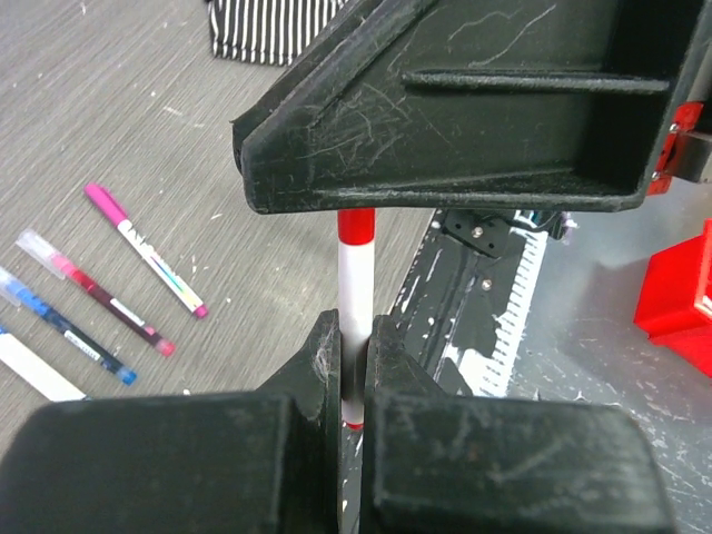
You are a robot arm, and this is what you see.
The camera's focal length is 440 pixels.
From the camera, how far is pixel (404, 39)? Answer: 7.4 centimeters.
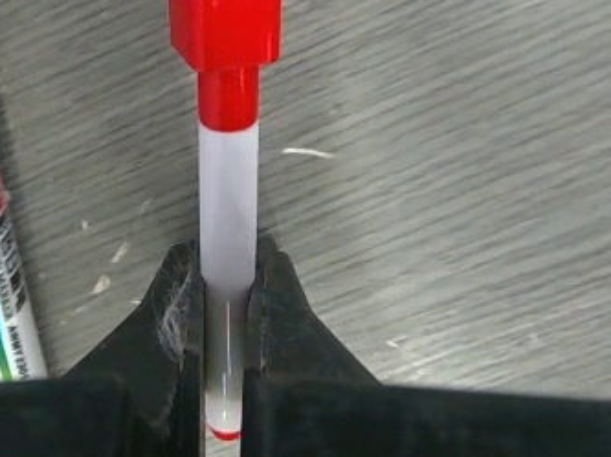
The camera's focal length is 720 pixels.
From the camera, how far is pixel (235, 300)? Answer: 12.3 centimeters.
